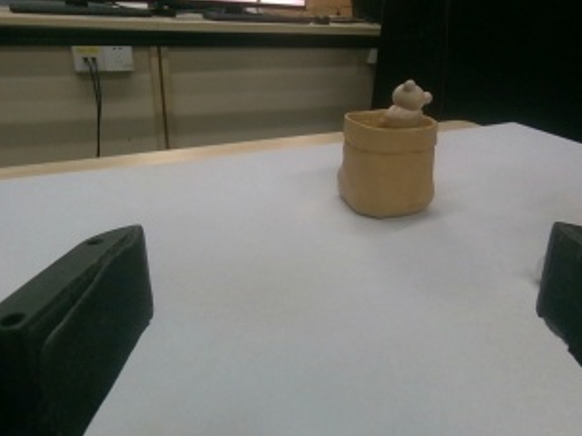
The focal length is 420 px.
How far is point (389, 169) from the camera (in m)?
0.329
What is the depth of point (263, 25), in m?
1.447
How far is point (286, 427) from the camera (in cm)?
17.7
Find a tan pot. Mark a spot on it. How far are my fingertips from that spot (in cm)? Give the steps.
Where the fingertips would meet: pixel (338, 242), depth ≈ 11.4 cm
Tan pot: pixel (387, 153), depth ≈ 32.4 cm
Ahead = object depth - fingertip depth = 32.4 - 11.4 = 21.0 cm
Right of the fingertips ≈ 5.6 cm
Down from the fingertips ≈ -5.5 cm
Total distance = √(ahead² + right² + down²) = √(21.0² + 5.6² + (-5.5)²) = 22.4 cm
